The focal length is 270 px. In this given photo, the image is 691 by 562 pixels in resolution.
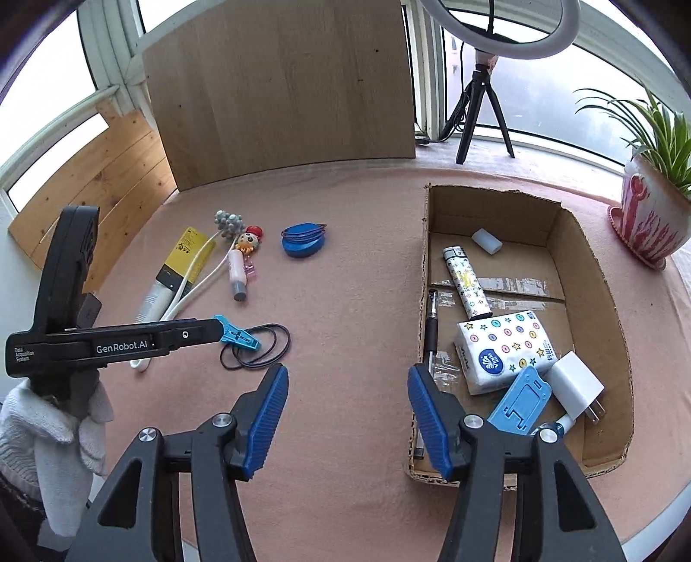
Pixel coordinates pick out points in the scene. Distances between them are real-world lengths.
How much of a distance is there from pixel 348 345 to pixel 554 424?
185 millimetres

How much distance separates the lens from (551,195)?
312 mm

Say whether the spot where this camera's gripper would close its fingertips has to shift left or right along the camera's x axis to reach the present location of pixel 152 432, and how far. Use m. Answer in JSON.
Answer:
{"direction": "left", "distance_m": 0.063}

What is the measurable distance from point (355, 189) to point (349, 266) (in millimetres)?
155

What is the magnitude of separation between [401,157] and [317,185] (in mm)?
162

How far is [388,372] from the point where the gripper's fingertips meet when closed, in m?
0.088

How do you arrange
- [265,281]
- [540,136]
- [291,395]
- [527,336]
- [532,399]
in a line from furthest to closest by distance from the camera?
[540,136] → [265,281] → [291,395] → [527,336] → [532,399]

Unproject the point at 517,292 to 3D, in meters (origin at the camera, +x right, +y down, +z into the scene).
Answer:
(0.167, -0.007, 0.222)

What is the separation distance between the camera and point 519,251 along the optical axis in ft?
0.820

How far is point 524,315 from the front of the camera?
182 millimetres

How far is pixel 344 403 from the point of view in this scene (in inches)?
7.82

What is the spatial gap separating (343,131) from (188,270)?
0.340 metres

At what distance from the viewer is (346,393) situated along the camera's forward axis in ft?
0.667

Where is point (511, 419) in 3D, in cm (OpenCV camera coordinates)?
(11.2, 8.2, 14.1)

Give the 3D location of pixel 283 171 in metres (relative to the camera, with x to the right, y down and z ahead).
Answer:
(-0.118, -0.242, 0.455)

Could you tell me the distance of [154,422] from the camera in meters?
0.203

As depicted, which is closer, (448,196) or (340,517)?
(340,517)

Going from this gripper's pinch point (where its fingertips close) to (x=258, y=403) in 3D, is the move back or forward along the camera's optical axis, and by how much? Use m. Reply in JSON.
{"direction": "back", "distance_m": 0.044}

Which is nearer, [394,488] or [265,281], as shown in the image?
[394,488]

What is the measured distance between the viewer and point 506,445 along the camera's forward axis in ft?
0.210

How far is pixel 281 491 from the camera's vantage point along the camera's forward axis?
161 mm

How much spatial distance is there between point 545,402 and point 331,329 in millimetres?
192

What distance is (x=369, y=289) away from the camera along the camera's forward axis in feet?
0.850

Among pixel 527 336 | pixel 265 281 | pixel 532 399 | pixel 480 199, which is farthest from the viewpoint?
pixel 265 281

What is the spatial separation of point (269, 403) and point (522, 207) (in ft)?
0.952

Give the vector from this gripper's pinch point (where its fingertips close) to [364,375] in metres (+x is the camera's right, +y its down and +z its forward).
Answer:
(0.013, 0.025, 0.080)

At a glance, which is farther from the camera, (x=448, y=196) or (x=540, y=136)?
(x=540, y=136)
